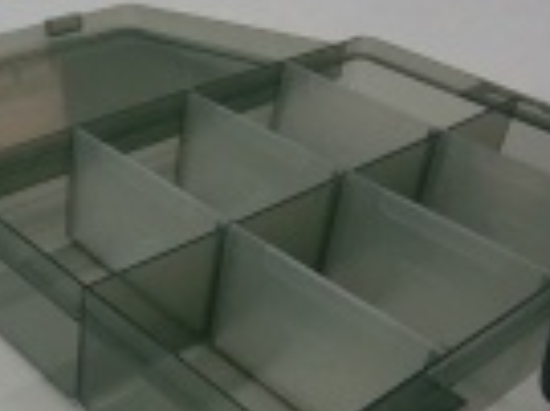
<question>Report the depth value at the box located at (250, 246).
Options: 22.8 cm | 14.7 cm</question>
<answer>22.8 cm</answer>
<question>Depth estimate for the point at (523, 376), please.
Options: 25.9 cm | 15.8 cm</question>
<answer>25.9 cm</answer>
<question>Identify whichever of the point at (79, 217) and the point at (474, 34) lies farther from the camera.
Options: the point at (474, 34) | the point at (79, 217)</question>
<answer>the point at (474, 34)</answer>
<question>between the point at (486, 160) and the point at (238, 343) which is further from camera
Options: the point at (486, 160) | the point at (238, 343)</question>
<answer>the point at (486, 160)</answer>
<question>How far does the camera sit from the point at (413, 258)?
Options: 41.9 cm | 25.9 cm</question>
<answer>25.9 cm</answer>
